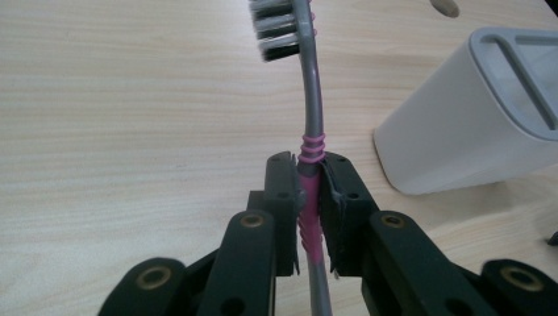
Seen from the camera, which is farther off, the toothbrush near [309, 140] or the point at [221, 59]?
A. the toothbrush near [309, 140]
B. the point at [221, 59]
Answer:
B. the point at [221, 59]
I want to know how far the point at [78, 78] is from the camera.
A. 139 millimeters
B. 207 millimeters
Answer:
B. 207 millimeters
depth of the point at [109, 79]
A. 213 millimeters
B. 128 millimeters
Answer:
A. 213 millimeters
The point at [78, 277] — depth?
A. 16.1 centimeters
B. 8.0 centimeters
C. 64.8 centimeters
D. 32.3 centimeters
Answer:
A. 16.1 centimeters
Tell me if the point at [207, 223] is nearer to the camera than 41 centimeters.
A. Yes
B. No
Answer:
A. Yes
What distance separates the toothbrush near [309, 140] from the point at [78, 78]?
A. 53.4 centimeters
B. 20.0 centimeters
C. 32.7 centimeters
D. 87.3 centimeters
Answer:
B. 20.0 centimeters
